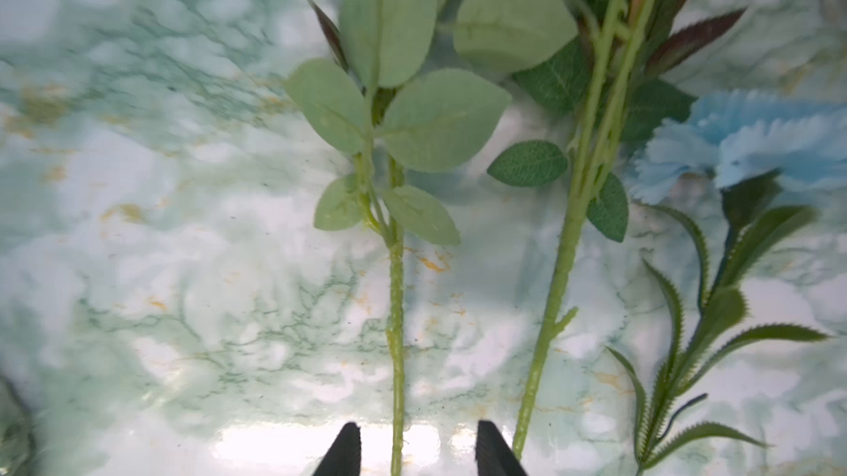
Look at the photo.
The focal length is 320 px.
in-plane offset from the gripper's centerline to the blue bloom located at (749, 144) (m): right: 0.108 and up: 0.073
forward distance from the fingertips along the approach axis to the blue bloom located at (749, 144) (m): 0.045
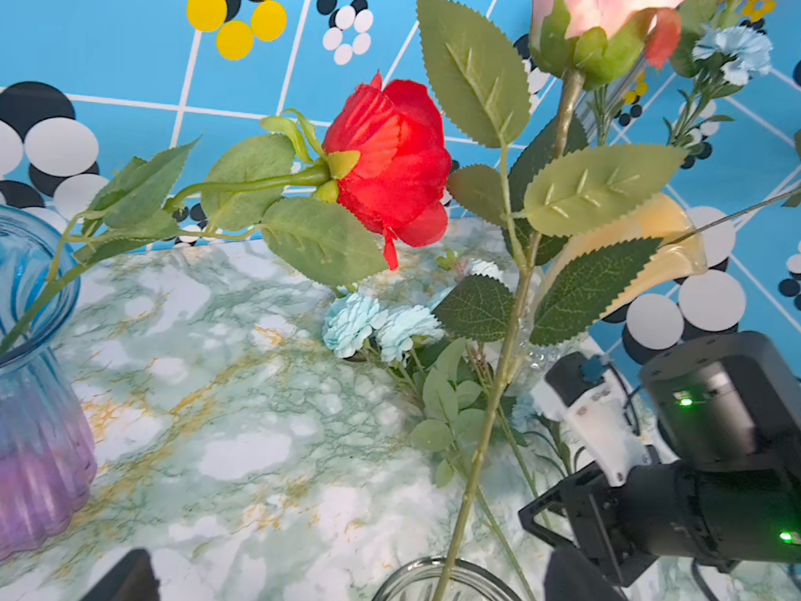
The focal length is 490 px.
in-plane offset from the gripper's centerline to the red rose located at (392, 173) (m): right: 0.022 and up: 0.035
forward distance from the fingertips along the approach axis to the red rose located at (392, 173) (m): 0.156
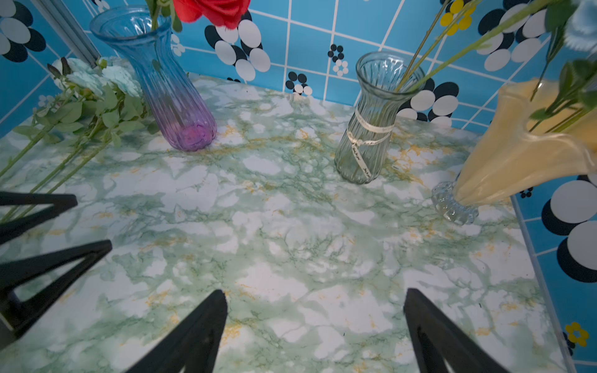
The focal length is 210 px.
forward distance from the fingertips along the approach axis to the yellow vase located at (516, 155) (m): 0.189
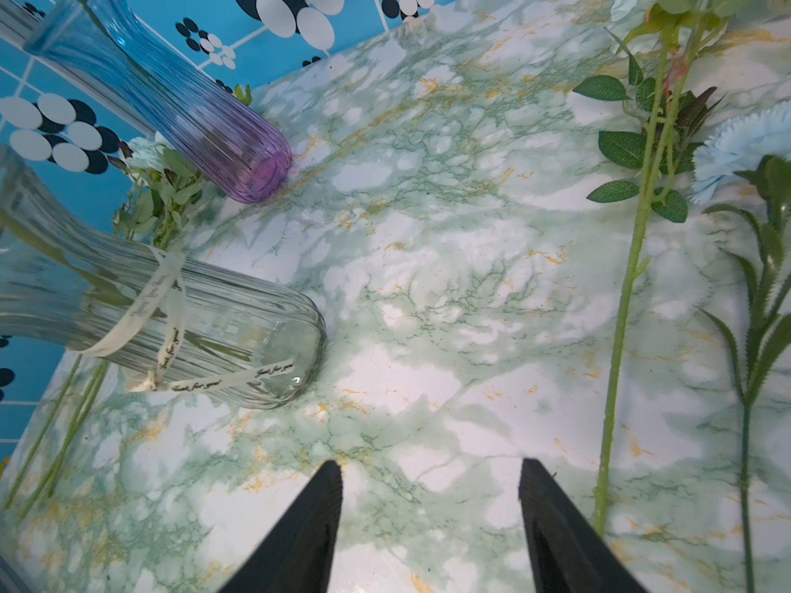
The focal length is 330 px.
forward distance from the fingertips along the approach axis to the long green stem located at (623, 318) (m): 0.118
